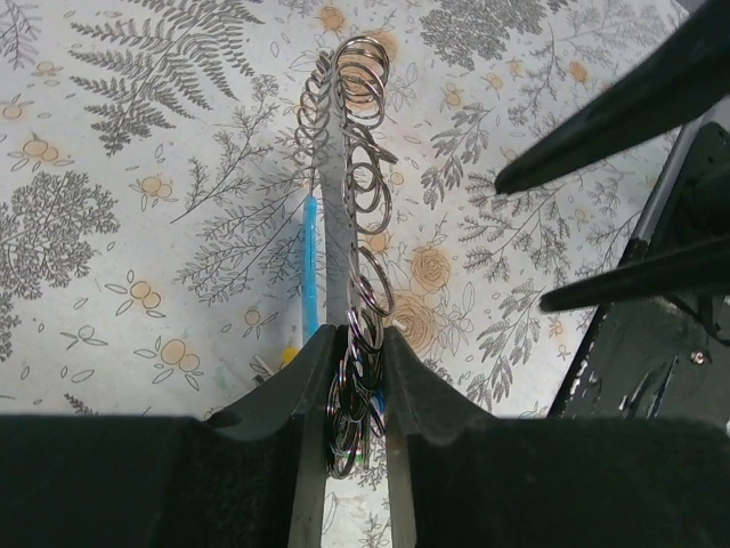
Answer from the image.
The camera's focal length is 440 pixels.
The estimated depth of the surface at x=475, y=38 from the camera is 36 centimetres.
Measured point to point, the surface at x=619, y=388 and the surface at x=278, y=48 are 32 centimetres apart.
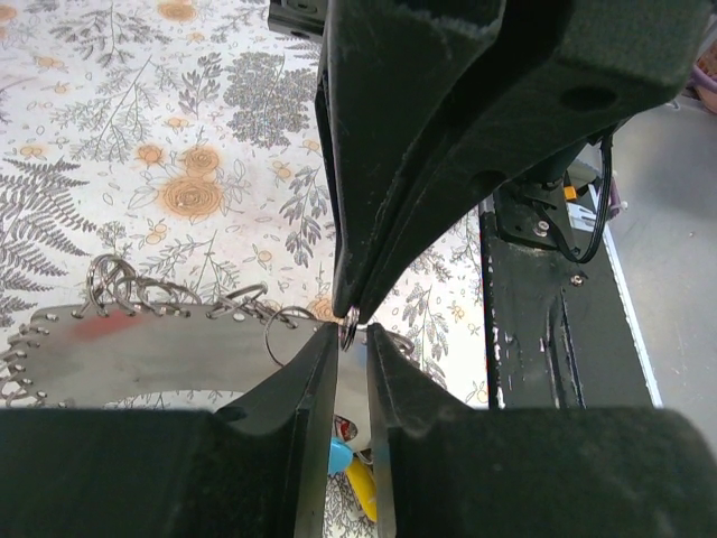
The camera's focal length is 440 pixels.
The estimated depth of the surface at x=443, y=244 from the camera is 36 centimetres.
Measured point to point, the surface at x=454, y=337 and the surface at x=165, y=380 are 19 centimetres apart.
